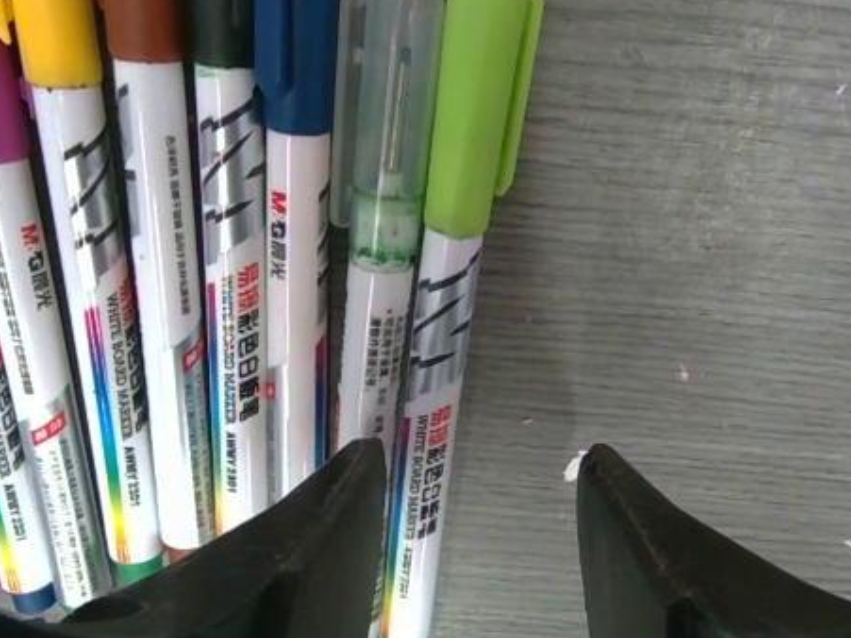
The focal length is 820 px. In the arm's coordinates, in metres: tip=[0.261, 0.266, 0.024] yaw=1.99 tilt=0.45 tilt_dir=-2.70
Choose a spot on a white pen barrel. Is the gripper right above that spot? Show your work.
White pen barrel: at (227, 87)
Where the gripper would land: (477, 426)
Offset right in the picture ≈ -0.038 m
Offset up in the picture ≈ 0.065 m
Picture right, in the arm's axes = (cos(yaw), sin(yaw)) = (cos(1.99), sin(1.99)) = (-0.407, 0.913)
Picture up, in the arm's axes = (-sin(yaw), cos(yaw)) = (-0.913, -0.407)
Move = offset right · picture right + offset up · picture up = -0.038 · (-0.407, 0.913) + 0.065 · (-0.913, -0.407) = (-0.044, -0.061) m
Target = tip + move = (0.261, 0.266) + (-0.044, -0.061) = (0.217, 0.205) m
Distance to move = √((-0.044)² + (-0.061)²) = 0.075 m
Lined up (within 0.02 m)? 0.075 ≥ 0.02, so no
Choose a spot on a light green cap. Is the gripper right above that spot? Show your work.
Light green cap: at (493, 2)
Where the gripper would land: (477, 426)
Offset right in the picture ≈ 0.004 m
Offset up in the picture ≈ 0.077 m
Picture right, in the arm's axes = (cos(yaw), sin(yaw)) = (cos(1.99), sin(1.99)) = (-0.407, 0.913)
Picture up, in the arm's axes = (-sin(yaw), cos(yaw)) = (-0.913, -0.407)
Move = offset right · picture right + offset up · picture up = 0.004 · (-0.407, 0.913) + 0.077 · (-0.913, -0.407) = (-0.072, -0.028) m
Target = tip + move = (0.261, 0.266) + (-0.072, -0.028) = (0.189, 0.238) m
Distance to move = √((-0.072)² + (-0.028)²) = 0.077 m
Lined up (within 0.02 m)? 0.077 ≥ 0.02, so no
